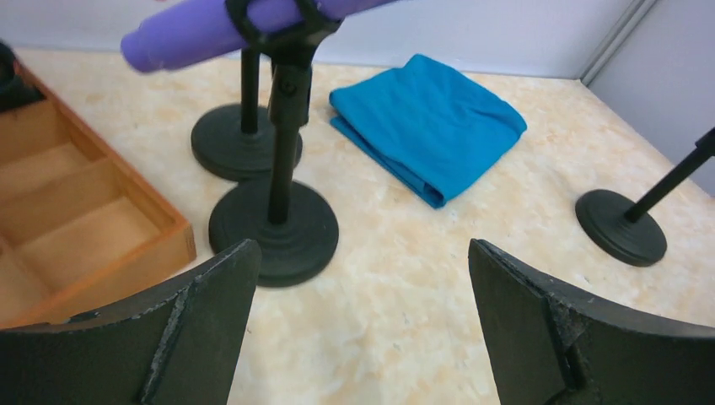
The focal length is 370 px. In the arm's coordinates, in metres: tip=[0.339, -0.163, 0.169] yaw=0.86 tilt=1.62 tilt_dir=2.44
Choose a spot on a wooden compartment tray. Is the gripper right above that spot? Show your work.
Wooden compartment tray: at (98, 238)
Spot straight below the gripper: (305, 374)
Gap right in the picture ≈ -0.172 m
Gap up in the picture ≈ 0.083 m
Picture right, in the arm's axes = (cos(yaw), sin(yaw)) = (cos(0.86), sin(0.86)) = (0.652, 0.758)
Picture up, in the arm's axes = (-sin(yaw), cos(yaw)) = (-0.758, 0.652)
Move = gap right × picture right + gap up × picture up = -0.172 × (0.652, 0.758) + 0.083 × (-0.758, 0.652) = (-0.175, -0.076) m
Target = tip + move = (0.339, -0.163) + (-0.175, -0.076) = (0.164, -0.239) m
Length of the move = √((-0.175)² + (-0.076)²) = 0.191 m
Lined up (within 0.02 m)? 0.191 ≥ 0.02, so no
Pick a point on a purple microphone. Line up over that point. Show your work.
Purple microphone: at (190, 34)
Spot straight below the gripper: (305, 374)
Gap right in the picture ≈ -0.099 m
Gap up in the picture ≈ 0.106 m
Picture right, in the arm's axes = (cos(yaw), sin(yaw)) = (cos(0.86), sin(0.86)) = (0.652, 0.758)
Picture up, in the arm's axes = (-sin(yaw), cos(yaw)) = (-0.758, 0.652)
Move = gap right × picture right + gap up × picture up = -0.099 × (0.652, 0.758) + 0.106 × (-0.758, 0.652) = (-0.145, -0.006) m
Target = tip + move = (0.339, -0.163) + (-0.145, -0.006) = (0.194, -0.169) m
Length of the move = √((-0.145)² + (-0.006)²) = 0.145 m
Lined up already (within 0.02 m)? 0.145 ≥ 0.02, so no
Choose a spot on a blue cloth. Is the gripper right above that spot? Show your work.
Blue cloth: at (430, 124)
Spot straight below the gripper: (305, 374)
Gap right in the picture ≈ 0.125 m
Gap up in the picture ≈ 0.308 m
Picture right, in the arm's axes = (cos(yaw), sin(yaw)) = (cos(0.86), sin(0.86)) = (0.652, 0.758)
Picture up, in the arm's axes = (-sin(yaw), cos(yaw)) = (-0.758, 0.652)
Move = gap right × picture right + gap up × picture up = 0.125 × (0.652, 0.758) + 0.308 × (-0.758, 0.652) = (-0.152, 0.296) m
Target = tip + move = (0.339, -0.163) + (-0.152, 0.296) = (0.187, 0.133) m
Length of the move = √((-0.152)² + 0.296²) = 0.333 m
Lined up (within 0.02 m)? 0.333 ≥ 0.02, so no
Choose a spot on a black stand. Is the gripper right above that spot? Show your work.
Black stand: at (619, 225)
Spot straight below the gripper: (305, 374)
Gap right in the picture ≈ 0.357 m
Gap up in the picture ≈ 0.190 m
Picture right, in the arm's axes = (cos(yaw), sin(yaw)) = (cos(0.86), sin(0.86)) = (0.652, 0.758)
Picture up, in the arm's axes = (-sin(yaw), cos(yaw)) = (-0.758, 0.652)
Move = gap right × picture right + gap up × picture up = 0.357 × (0.652, 0.758) + 0.190 × (-0.758, 0.652) = (0.089, 0.394) m
Target = tip + move = (0.339, -0.163) + (0.089, 0.394) = (0.428, 0.231) m
Length of the move = √(0.089² + 0.394²) = 0.404 m
Lined up (within 0.02 m)? 0.404 ≥ 0.02, so no
